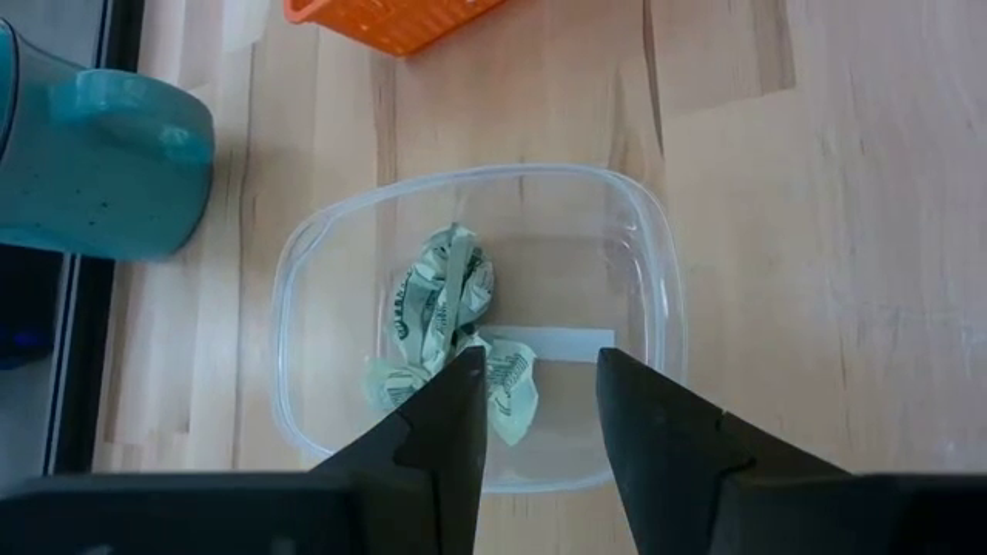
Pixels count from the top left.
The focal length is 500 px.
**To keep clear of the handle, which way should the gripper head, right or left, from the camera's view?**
Right.

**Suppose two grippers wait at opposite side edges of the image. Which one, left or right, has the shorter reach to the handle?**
Left.

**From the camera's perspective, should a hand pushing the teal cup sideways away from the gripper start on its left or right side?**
Right.

